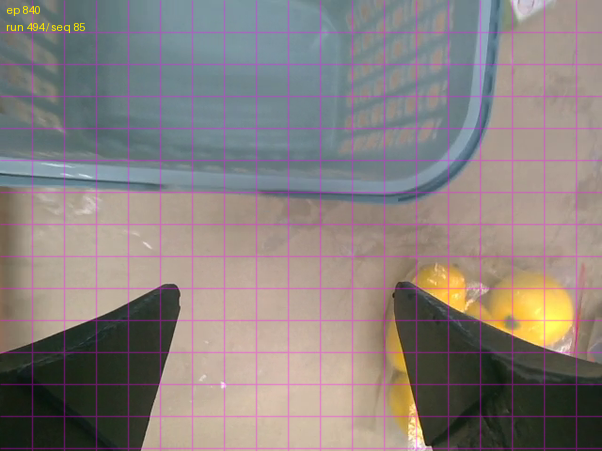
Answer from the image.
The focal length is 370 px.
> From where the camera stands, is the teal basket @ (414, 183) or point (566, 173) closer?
the teal basket @ (414, 183)
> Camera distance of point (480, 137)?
20 centimeters
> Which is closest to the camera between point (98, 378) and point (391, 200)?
point (98, 378)
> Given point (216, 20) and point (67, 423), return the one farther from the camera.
point (216, 20)
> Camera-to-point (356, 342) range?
40 centimeters
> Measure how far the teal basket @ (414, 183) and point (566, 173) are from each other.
36 centimeters
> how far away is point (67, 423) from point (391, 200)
17 centimeters
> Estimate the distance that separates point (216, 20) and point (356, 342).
34 centimeters
